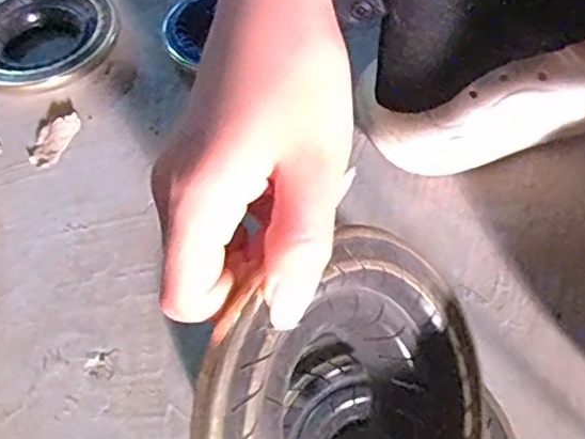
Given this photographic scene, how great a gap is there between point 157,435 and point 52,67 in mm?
279

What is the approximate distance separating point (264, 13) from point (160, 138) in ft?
0.89

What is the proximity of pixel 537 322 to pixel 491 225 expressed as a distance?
66 millimetres

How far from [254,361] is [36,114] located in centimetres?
35.0

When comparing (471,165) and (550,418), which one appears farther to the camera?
(471,165)

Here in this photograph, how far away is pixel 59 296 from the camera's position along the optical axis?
0.40 m

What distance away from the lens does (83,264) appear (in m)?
0.41

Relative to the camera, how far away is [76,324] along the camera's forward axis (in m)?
0.39

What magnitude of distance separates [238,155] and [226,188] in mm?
11

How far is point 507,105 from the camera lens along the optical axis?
41.3 cm

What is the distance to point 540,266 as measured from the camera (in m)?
0.41

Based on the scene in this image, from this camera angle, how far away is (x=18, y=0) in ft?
1.67

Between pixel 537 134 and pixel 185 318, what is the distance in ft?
1.07

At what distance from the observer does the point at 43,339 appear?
38.3 cm

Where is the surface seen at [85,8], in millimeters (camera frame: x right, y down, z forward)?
(-173, -176, 509)

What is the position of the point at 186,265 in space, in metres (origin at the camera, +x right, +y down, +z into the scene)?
(-0.032, 0.013, 0.195)

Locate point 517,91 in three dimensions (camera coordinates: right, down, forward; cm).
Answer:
(14.3, -8.3, 40.8)

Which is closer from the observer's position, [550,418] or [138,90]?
[550,418]

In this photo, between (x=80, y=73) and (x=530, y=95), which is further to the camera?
(x=80, y=73)

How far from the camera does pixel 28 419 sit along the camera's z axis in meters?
0.36

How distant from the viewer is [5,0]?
509 mm

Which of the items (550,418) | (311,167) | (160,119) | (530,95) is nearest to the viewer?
(311,167)

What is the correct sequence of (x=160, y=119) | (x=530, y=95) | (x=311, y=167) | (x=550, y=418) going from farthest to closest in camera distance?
(x=160, y=119) > (x=530, y=95) > (x=550, y=418) > (x=311, y=167)
